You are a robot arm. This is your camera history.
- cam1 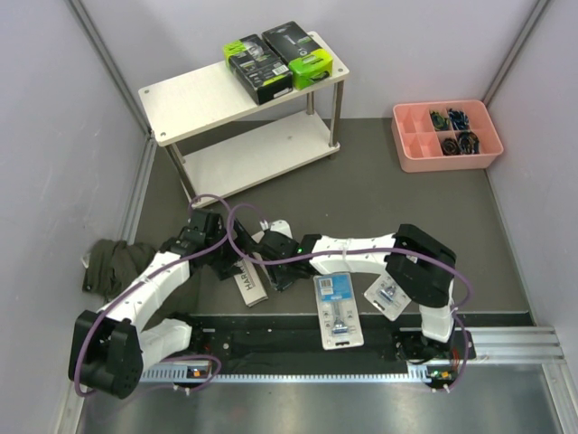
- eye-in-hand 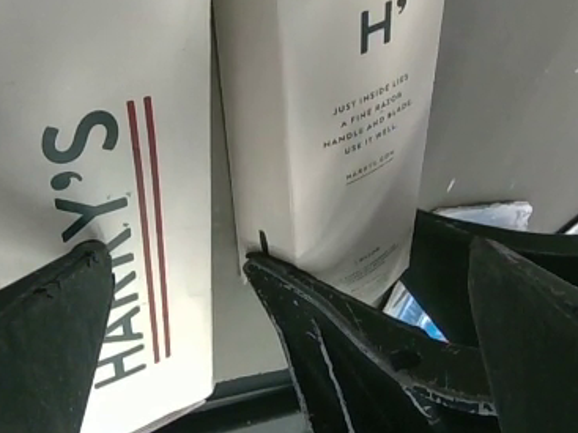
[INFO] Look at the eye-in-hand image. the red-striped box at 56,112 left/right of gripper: Left
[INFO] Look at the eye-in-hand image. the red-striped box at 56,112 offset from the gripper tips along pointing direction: 0.8 centimeters
